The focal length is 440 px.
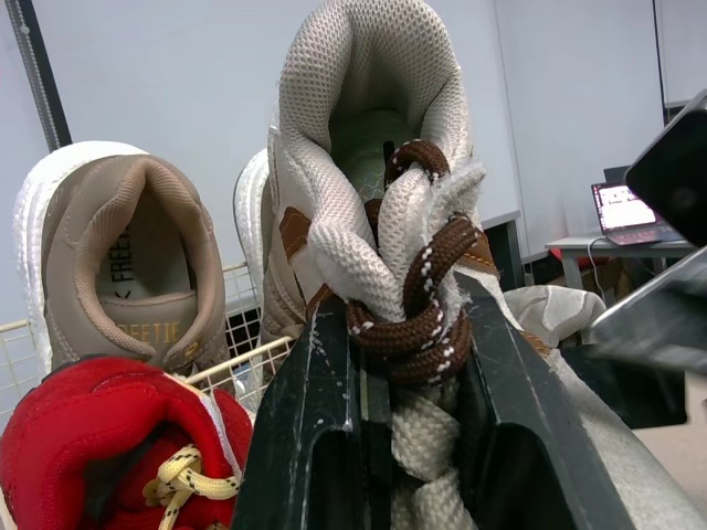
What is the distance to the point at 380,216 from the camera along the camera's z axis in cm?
7.4

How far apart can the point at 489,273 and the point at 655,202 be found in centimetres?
9.2

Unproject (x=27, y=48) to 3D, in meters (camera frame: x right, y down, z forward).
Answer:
(-0.503, -0.317, 0.652)

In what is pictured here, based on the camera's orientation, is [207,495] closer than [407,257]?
No

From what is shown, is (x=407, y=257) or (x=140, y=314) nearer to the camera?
(x=407, y=257)

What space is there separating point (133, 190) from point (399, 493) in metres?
0.169

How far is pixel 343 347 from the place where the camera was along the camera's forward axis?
6.5 centimetres

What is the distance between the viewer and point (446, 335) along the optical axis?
0.211ft

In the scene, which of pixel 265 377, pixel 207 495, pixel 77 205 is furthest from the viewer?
pixel 265 377

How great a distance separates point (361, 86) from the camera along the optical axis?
0.095m

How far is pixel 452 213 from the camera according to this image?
0.074 m

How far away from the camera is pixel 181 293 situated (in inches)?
8.46

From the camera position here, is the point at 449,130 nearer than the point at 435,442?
No

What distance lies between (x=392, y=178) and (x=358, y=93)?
0.084 feet

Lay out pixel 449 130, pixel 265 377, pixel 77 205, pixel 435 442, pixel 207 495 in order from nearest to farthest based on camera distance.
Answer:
1. pixel 435 442
2. pixel 449 130
3. pixel 207 495
4. pixel 77 205
5. pixel 265 377

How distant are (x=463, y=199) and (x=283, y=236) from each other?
0.048 metres

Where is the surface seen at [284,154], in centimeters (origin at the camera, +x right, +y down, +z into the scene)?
(-1.6, -2.3, 9.6)

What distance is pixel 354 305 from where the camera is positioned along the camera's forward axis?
0.226ft

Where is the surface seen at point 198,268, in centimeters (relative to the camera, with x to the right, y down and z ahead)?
(-8.2, 0.5, 22.2)

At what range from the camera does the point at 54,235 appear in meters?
0.190

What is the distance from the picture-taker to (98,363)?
0.151 meters

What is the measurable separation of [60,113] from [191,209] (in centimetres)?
64.5

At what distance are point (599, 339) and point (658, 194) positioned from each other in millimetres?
77
